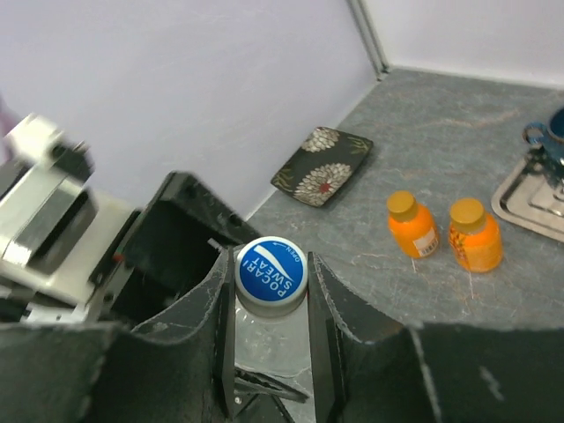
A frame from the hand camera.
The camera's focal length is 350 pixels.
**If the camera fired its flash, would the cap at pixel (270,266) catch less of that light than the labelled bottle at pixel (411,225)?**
no

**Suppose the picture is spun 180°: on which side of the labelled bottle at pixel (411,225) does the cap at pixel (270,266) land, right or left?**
right

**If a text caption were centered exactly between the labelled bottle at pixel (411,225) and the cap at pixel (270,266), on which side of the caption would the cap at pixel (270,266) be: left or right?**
left

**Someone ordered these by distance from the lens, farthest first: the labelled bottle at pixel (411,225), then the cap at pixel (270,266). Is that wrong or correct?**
correct

